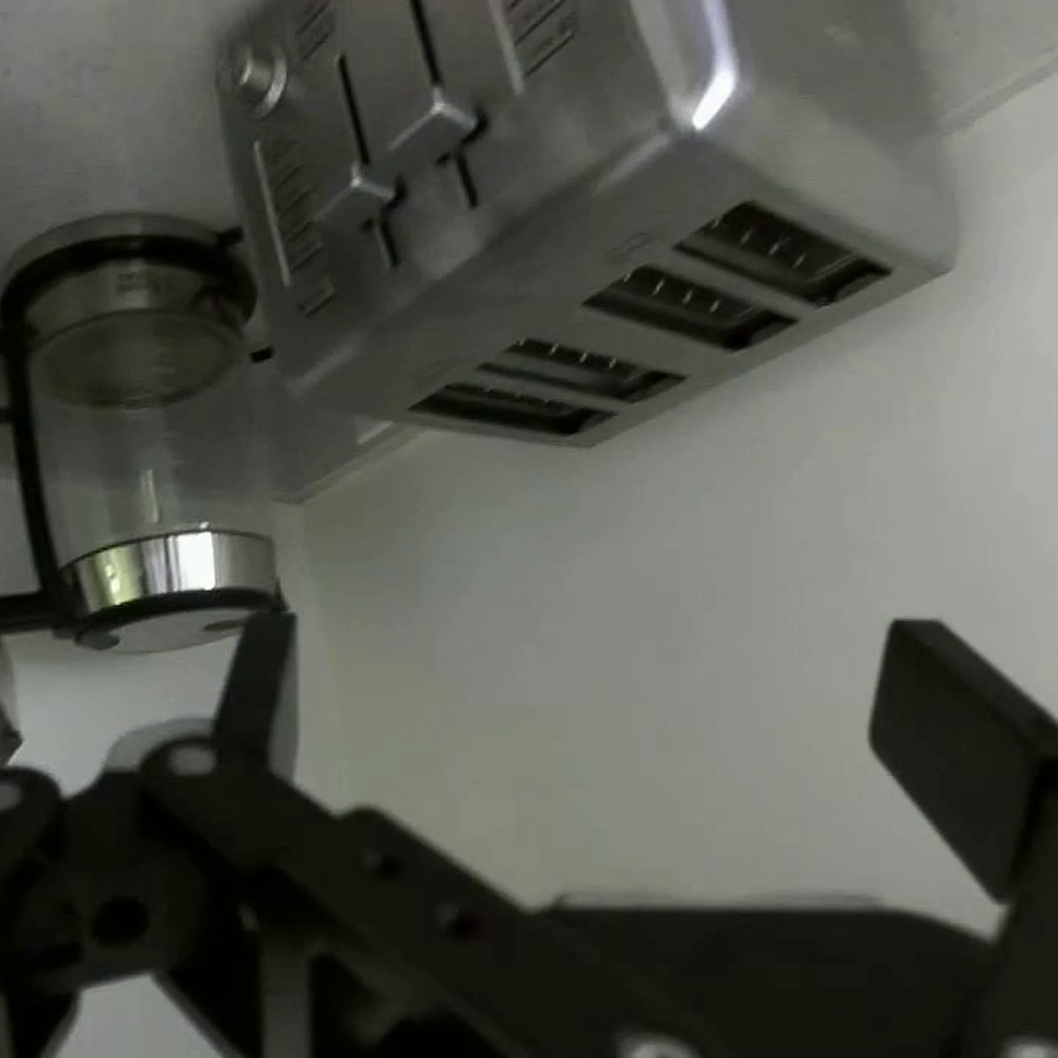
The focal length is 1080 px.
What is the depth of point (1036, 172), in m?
0.59
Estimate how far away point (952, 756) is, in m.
0.14
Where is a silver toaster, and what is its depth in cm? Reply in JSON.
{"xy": [567, 221], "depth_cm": 43.4}
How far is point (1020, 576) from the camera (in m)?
0.57
